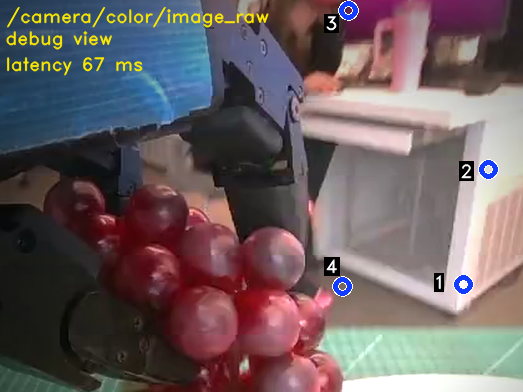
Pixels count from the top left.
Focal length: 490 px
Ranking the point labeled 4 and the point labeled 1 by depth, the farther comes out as the point labeled 4.
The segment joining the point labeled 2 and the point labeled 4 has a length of 0.73 m.
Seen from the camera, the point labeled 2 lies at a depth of 1.64 m.
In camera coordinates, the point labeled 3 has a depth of 1.91 m.
